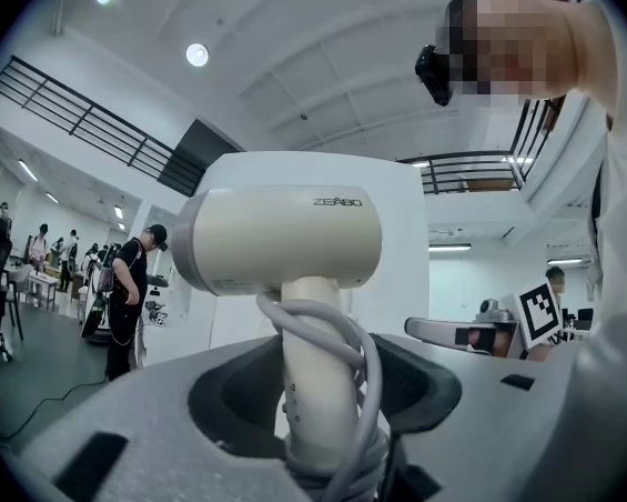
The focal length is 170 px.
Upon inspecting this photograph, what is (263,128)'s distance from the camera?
4.549 m

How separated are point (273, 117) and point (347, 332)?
586.1 centimetres

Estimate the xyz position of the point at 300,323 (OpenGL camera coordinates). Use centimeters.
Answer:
(-0.8, -4.4, -9.6)

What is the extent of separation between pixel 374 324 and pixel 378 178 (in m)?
0.873

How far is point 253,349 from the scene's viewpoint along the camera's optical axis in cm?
8.5

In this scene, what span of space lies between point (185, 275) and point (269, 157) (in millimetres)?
2143

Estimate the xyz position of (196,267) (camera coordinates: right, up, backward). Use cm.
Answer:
(-8.1, -1.1, -10.4)

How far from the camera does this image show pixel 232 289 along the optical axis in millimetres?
112

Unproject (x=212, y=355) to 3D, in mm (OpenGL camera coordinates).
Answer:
(-51, -52, -70)

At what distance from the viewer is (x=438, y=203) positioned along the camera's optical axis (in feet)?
6.843

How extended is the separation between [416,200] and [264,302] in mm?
979

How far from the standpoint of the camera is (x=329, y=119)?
13.451 ft

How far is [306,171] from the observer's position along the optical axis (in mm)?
1366

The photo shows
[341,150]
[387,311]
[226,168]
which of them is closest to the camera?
[387,311]

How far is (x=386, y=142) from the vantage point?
13.971ft

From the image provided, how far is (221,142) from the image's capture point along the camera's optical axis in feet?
12.779

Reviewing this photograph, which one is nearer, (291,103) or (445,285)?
(445,285)

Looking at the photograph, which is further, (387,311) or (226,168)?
(226,168)

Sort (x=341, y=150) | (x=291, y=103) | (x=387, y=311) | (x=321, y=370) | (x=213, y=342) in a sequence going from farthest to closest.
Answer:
(x=341, y=150) → (x=291, y=103) → (x=213, y=342) → (x=387, y=311) → (x=321, y=370)

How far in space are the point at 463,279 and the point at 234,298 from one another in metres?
3.676

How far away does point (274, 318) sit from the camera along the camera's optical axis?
0.329ft

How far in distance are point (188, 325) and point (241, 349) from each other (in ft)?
5.695
